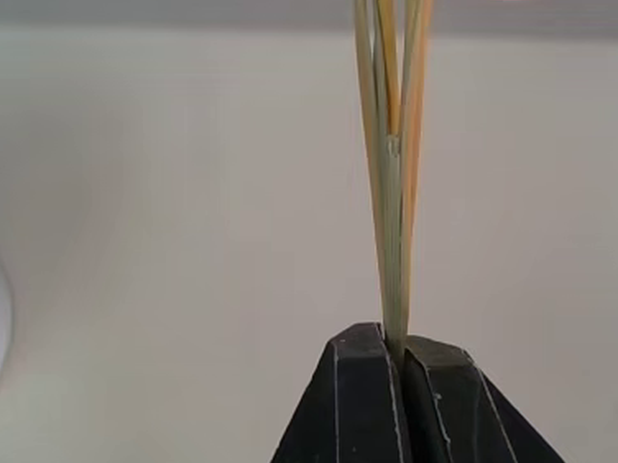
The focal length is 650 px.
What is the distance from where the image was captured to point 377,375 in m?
0.07

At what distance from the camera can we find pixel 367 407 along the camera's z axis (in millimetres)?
69

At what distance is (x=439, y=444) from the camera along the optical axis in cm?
6.6

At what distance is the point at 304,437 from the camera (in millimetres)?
67

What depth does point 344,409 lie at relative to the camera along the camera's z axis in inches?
2.73

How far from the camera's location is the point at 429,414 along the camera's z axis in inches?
2.76
